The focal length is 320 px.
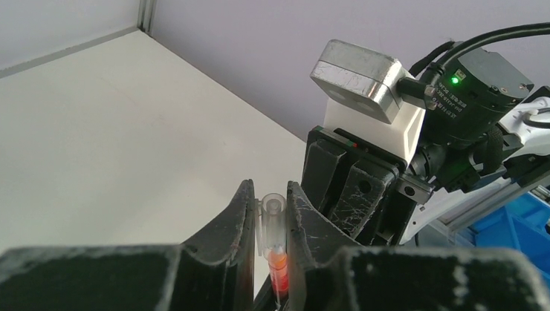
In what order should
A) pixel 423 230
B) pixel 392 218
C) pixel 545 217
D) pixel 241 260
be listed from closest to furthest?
pixel 241 260 → pixel 392 218 → pixel 423 230 → pixel 545 217

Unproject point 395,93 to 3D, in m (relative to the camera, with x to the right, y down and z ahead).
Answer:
(0.058, -0.030, 0.154)

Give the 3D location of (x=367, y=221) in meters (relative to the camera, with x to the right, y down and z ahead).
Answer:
(0.053, 0.038, 0.183)

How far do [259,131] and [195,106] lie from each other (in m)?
0.17

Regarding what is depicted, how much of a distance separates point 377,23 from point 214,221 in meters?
0.69

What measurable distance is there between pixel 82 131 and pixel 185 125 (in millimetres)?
202

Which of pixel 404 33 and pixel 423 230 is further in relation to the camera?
pixel 423 230

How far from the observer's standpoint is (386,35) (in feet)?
2.23

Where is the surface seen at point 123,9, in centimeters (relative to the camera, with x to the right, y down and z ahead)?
(-39.3, -38.1, 81.8)

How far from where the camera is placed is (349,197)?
0.18 metres

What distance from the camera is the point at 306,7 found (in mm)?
713

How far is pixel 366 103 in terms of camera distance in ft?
0.53

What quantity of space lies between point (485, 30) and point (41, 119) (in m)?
0.85

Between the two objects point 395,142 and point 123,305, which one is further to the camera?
point 395,142

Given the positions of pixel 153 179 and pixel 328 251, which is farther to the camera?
pixel 153 179

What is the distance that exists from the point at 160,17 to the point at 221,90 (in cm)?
28.0

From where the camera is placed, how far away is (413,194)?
0.18 meters

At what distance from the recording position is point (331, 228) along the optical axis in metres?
0.09

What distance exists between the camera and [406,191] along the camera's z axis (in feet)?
0.60

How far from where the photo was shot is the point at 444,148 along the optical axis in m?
0.24

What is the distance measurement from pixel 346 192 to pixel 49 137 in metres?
0.59

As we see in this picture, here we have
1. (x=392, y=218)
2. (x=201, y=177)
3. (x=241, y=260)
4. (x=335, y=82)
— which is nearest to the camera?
(x=241, y=260)

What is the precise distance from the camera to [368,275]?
0.03 metres
